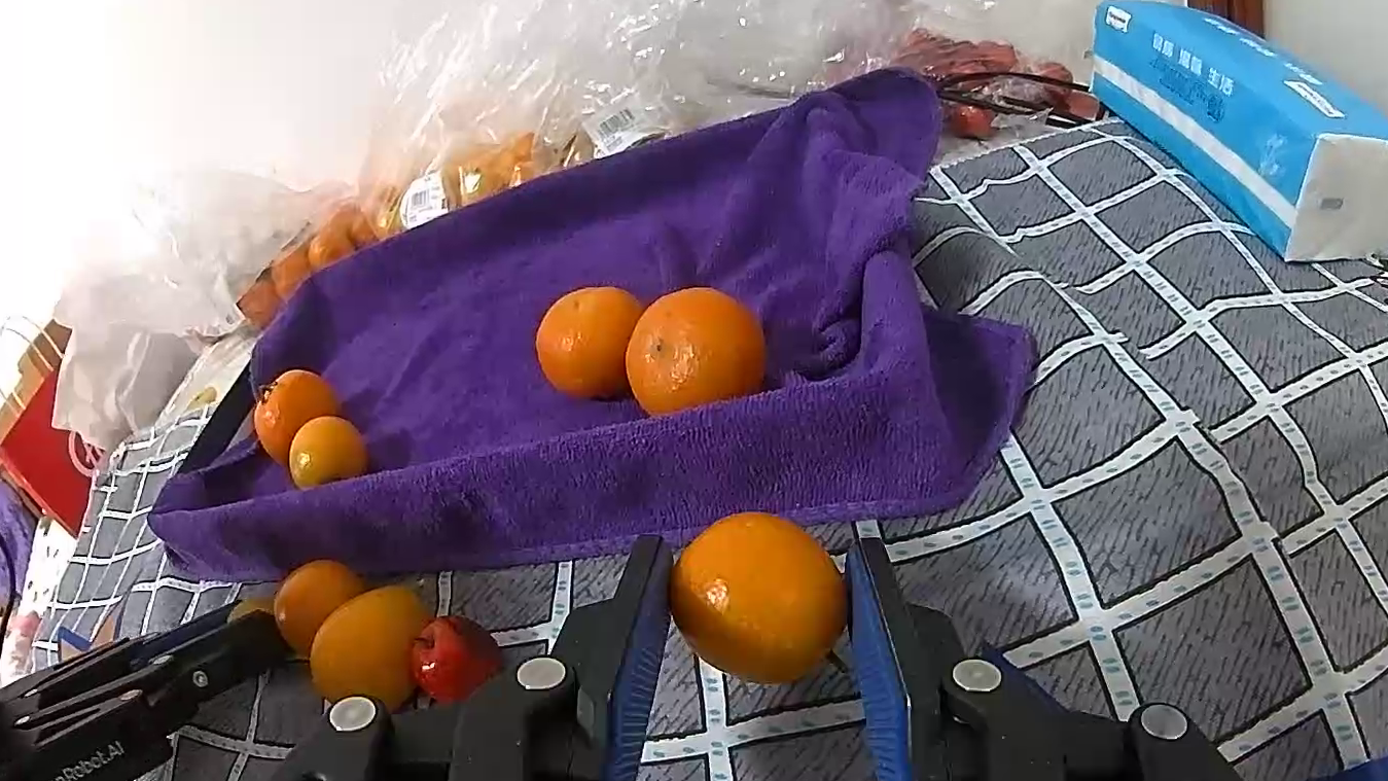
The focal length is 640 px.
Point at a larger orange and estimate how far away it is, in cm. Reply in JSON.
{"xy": [758, 597], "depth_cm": 10.0}
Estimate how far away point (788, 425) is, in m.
0.14
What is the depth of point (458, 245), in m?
0.32
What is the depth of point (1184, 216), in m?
0.19
